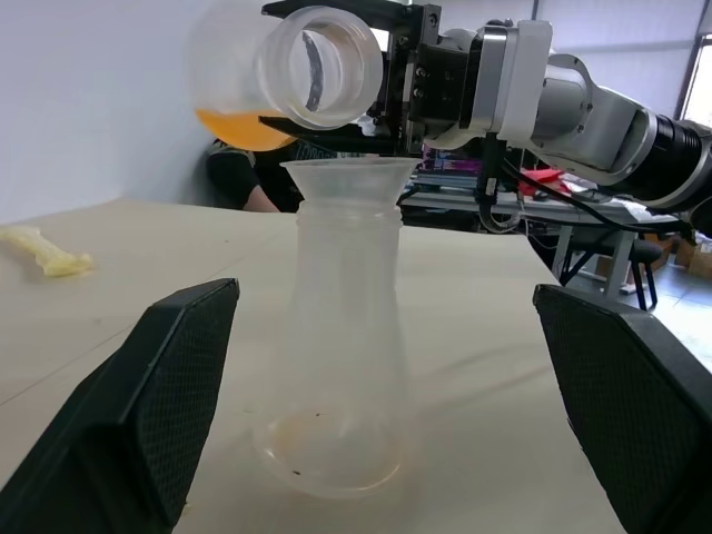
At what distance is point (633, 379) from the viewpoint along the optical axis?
0.067 m

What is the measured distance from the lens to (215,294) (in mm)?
85

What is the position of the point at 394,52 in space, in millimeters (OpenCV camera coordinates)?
(19, -107, 215)

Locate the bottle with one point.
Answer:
(334,368)

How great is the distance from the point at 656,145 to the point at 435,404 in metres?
0.215

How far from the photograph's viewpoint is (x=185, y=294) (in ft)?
0.283

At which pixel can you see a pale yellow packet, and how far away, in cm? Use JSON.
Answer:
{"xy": [43, 253], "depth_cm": 47.3}

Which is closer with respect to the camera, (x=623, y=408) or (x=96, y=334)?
(x=623, y=408)

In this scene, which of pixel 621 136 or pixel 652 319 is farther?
pixel 621 136

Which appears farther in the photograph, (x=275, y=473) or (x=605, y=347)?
(x=275, y=473)

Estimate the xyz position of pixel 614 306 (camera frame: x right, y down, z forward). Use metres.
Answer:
(0.046, 0.007, 0.077)

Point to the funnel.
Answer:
(338, 179)

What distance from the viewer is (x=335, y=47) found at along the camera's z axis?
19.9 cm

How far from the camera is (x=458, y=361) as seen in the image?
1.096ft

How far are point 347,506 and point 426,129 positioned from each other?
0.187m

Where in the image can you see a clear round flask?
(278,72)

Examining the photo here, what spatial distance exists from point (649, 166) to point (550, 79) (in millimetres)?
98

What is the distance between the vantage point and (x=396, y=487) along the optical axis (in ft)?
0.676

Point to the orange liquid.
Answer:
(239, 127)

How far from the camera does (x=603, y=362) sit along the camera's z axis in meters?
0.074

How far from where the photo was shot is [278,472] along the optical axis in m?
0.208
